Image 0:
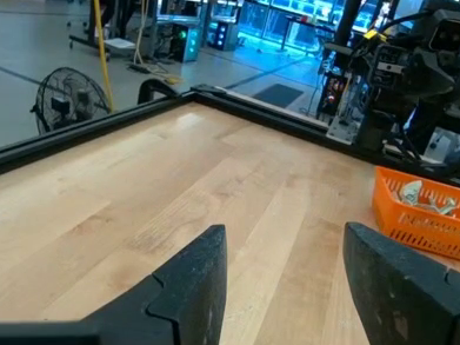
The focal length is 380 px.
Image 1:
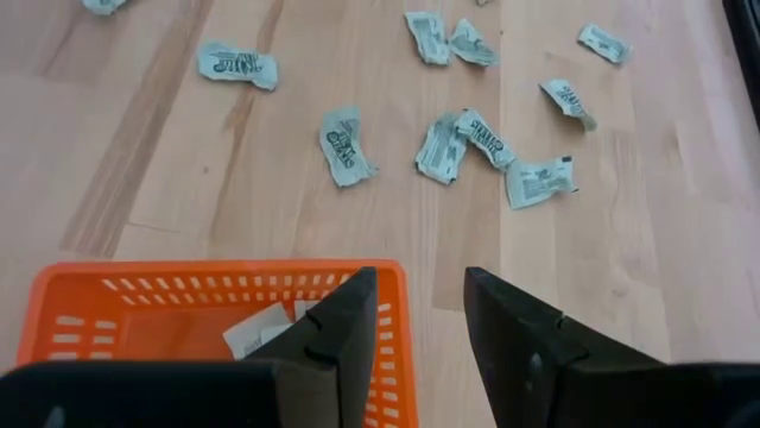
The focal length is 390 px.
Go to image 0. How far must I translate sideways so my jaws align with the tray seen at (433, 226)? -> right: 8.1 inches
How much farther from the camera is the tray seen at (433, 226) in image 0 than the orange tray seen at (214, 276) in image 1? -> 10.6 inches
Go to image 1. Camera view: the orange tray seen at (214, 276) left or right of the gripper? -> left
